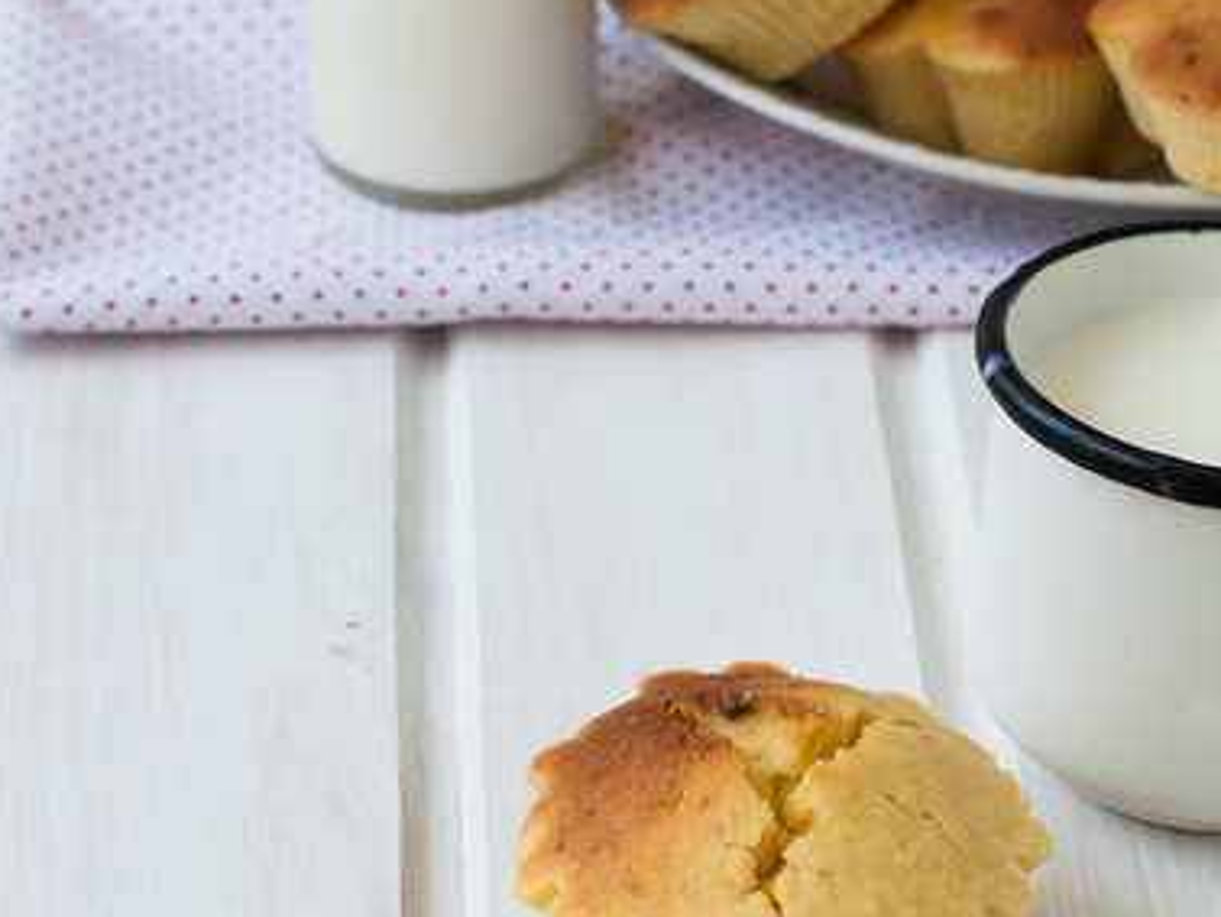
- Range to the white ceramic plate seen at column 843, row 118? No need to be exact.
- About 0.79 m
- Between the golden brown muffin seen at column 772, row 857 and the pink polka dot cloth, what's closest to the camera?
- The golden brown muffin
